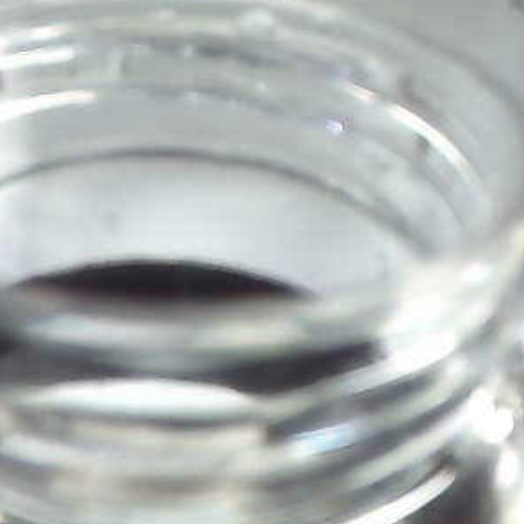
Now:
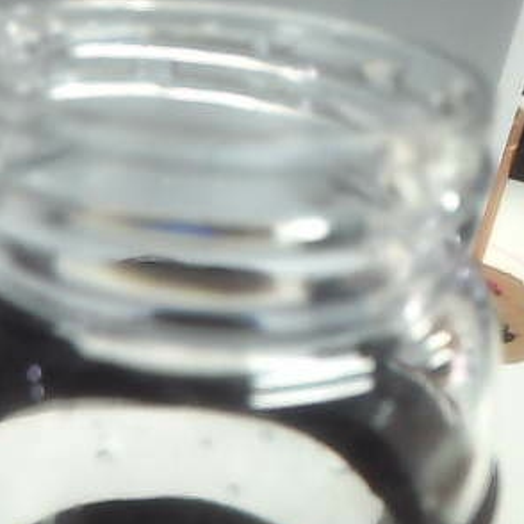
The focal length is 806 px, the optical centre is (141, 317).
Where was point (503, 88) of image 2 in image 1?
out of view
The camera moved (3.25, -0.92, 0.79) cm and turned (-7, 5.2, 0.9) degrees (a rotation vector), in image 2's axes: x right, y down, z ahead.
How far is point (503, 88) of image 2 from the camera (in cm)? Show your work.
In image 1: out of view, so can't triangulate
Estimated depth ≈ 25.2 cm
